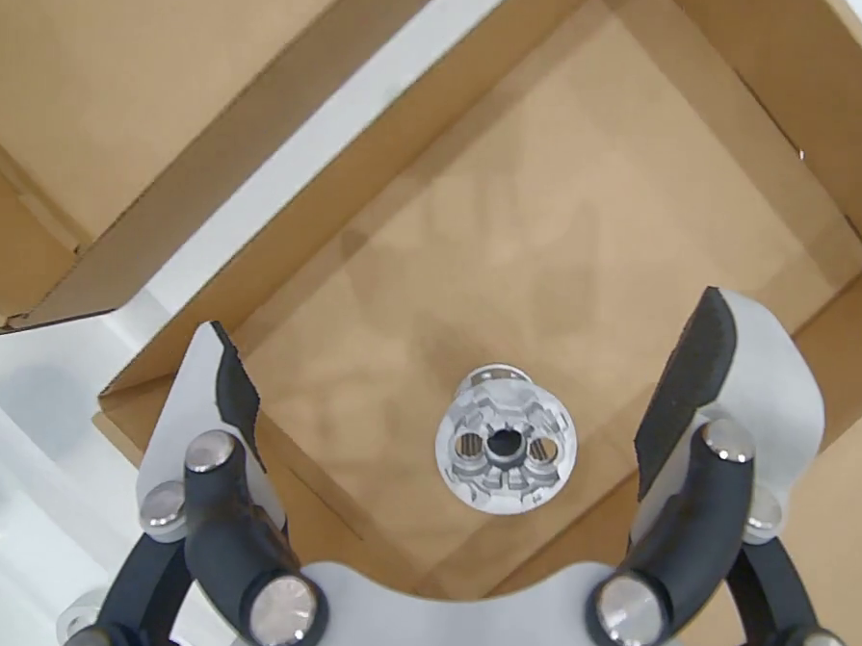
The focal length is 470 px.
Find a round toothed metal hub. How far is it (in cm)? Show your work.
Location: (508, 445)
Endpoints: (446, 413), (569, 475)
Size in pixels = sqrt((569 - 446)**2 + (475 - 413)**2) = 138 px
Actual size ~ 5.7 cm
Depth = focal length * actual size / size in pixels = 470 * 5.7 / 138 = 19.4 cm
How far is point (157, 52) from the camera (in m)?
0.222
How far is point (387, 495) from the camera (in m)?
0.249
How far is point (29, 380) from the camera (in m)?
0.243
